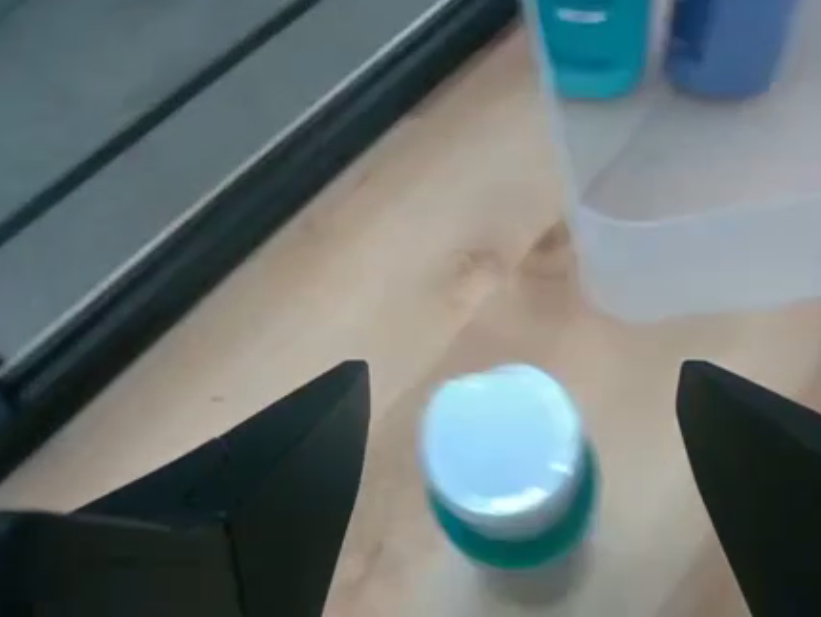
### Need to align with the teal bottle at 506,470: what's my horizontal and vertical correction?
left: 0.2 inches, then down: 1.0 inches

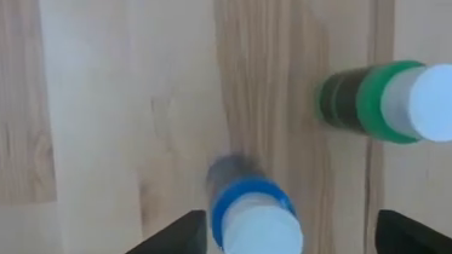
### Need to align with the green bottle at 395,103: what's my horizontal and vertical correction?
right: 1.5 inches, then up: 1.0 inches

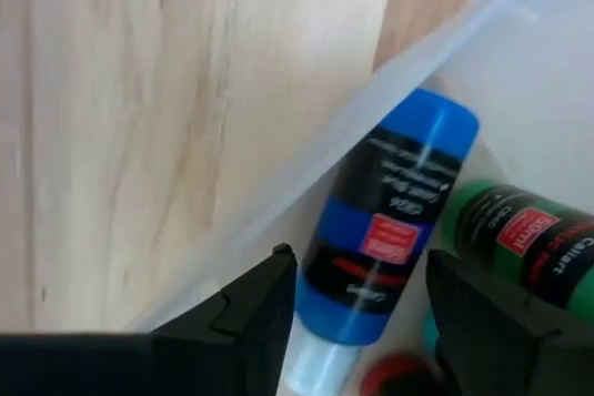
### Need to align with the green paint bottle at 551,255: what's my horizontal and vertical correction?
right: 1.6 inches, then up: 0.6 inches

